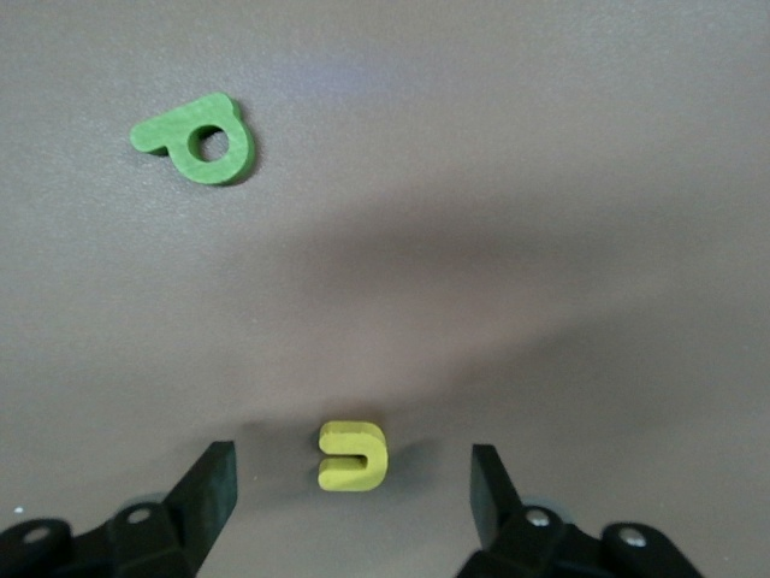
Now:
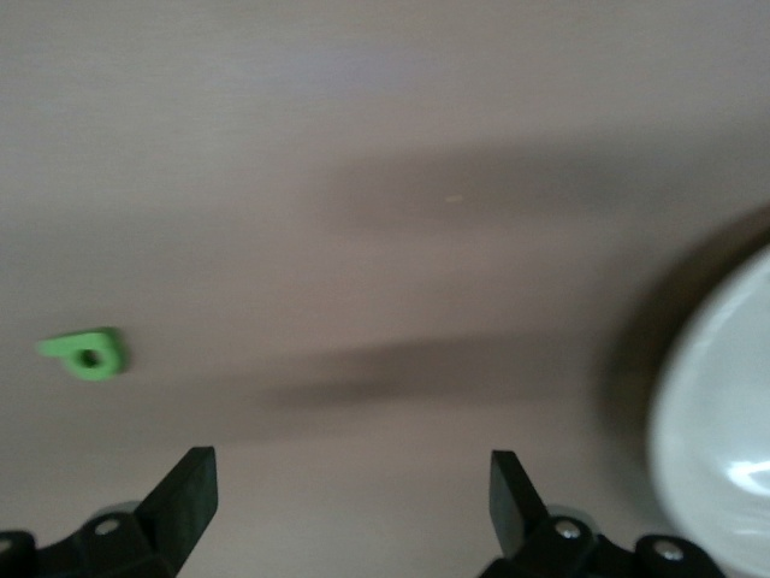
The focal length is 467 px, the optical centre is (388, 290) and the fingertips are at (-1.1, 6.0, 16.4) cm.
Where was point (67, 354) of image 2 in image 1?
[177, 141]
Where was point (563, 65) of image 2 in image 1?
out of view
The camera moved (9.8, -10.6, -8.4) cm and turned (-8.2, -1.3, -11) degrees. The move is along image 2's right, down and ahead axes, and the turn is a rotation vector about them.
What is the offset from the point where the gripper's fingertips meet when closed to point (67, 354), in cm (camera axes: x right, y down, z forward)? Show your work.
Same point in image 1: (177, 141)
Lens distortion: small
Corrected for the turn = (177, 141) rotated by (8.2, 1.3, 11) degrees = (217, 26)
Parallax in y = 26 − 354 = -328 px
Pixels from centre = 26 − 290 = -264 px
Depth = (focal length × move down − pixels from centre × move ahead) ÷ parallax = (467 × (-10.6) − (-264) × (-8.4)) ÷ (-328) = (-4950.2 − 2217.6) ÷ (-328) = -7167.8 ÷ (-328) = 21.9 cm
Right of the camera = (x − centre x) × depth ÷ focal length = (67 − 388) × 21.9 ÷ 467 = -15.1 cm
Down from the camera = (y − centre y) × depth ÷ focal length = (354 − 290) × 21.9 ÷ 467 = 3.0 cm
From the fingertips = (right, down, depth) − fingertips = (-15.1, 3.0, 21.9) − (-1.1, 6.0, 16.4) = (-14.0, -3.0, 5.5) cm
Between the fingers? no
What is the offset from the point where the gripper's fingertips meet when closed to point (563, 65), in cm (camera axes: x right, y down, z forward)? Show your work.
Same point in image 1: out of view, so can't triangulate
Depth ≈ 17.6 cm
Right of the camera ≈ 6.7 cm
Down from the camera ≈ -8.6 cm
From the fingertips = (right, down, depth) − fingertips = (6.7, -8.6, 17.6) − (-1.1, 6.0, 16.4) = (7.8, -14.6, 1.2) cm
Between the fingers? no
